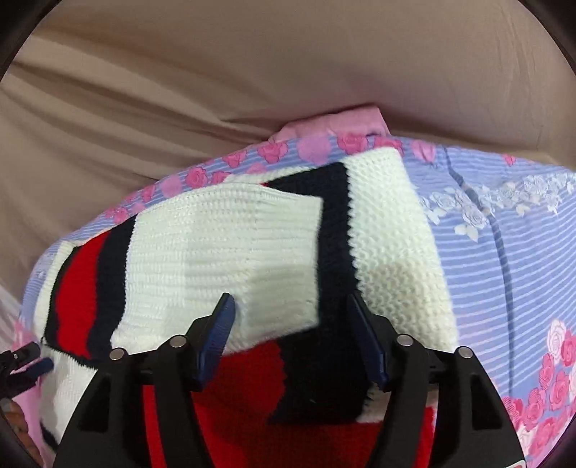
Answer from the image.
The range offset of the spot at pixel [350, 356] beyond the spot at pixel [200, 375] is 3.2 cm.
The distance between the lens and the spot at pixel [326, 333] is 10.3 cm.
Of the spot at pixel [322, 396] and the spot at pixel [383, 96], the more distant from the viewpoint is the spot at pixel [383, 96].
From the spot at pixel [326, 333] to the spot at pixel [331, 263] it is 3.8 cm.
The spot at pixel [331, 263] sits 12.0 cm from the camera.
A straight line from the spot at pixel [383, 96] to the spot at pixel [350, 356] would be 20.5 cm long.
